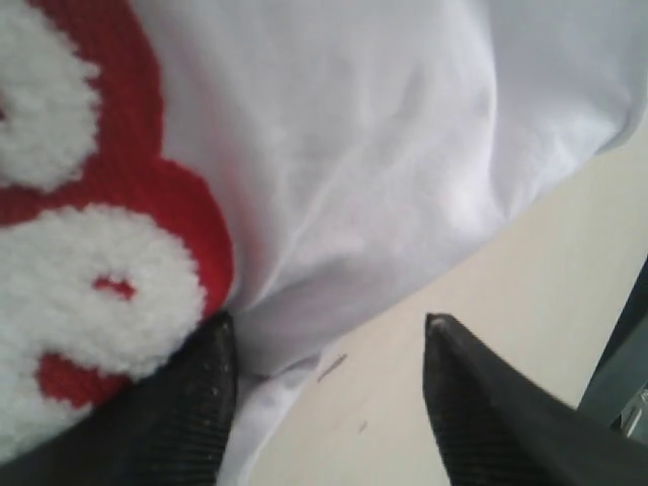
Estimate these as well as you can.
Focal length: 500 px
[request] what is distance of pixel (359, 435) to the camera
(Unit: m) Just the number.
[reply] 0.182
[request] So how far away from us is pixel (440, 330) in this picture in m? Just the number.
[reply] 0.105
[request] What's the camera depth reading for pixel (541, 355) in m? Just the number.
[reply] 0.282
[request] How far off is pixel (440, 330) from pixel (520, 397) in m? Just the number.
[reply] 0.026
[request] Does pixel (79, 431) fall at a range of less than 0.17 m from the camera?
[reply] Yes.
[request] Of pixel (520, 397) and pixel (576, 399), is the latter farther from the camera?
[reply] Yes.
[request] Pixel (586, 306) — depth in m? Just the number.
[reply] 0.321
